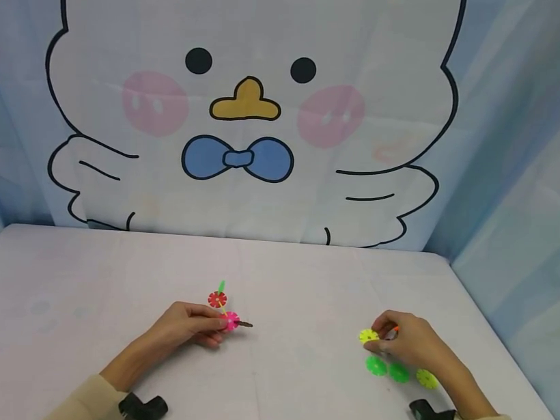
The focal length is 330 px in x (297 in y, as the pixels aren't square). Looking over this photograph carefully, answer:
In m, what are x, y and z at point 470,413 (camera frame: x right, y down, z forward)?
(0.236, 0.283, 0.447)

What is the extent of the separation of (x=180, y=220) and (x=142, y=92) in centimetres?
31.4

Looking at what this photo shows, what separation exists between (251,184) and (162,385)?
42.8 cm

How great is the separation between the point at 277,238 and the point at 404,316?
31.7 centimetres

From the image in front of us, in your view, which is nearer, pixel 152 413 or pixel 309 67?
pixel 152 413

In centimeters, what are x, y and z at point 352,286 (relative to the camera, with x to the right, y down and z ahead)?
(14.4, 17.1, 69.5)

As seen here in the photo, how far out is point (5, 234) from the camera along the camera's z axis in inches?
23.66

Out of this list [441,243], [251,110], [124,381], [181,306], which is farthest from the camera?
[441,243]

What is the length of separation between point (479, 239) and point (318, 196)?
1.053 ft

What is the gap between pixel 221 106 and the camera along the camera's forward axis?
0.572m

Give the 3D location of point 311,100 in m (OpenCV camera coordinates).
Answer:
(0.051, -0.204, 0.585)

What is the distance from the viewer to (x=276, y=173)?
670 mm

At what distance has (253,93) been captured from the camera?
22.83 inches

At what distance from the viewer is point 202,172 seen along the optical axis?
0.647m

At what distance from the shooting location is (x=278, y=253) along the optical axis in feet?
2.469

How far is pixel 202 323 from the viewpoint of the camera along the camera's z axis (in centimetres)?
49.8

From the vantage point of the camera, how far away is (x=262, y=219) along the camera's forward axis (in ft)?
2.428

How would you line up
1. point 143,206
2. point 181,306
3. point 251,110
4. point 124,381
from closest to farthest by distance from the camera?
point 124,381
point 181,306
point 251,110
point 143,206

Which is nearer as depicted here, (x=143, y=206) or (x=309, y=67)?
(x=309, y=67)

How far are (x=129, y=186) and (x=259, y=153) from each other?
0.279 m

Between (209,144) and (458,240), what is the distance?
582 mm

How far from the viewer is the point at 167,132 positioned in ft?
1.893

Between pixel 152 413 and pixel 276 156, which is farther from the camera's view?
pixel 276 156
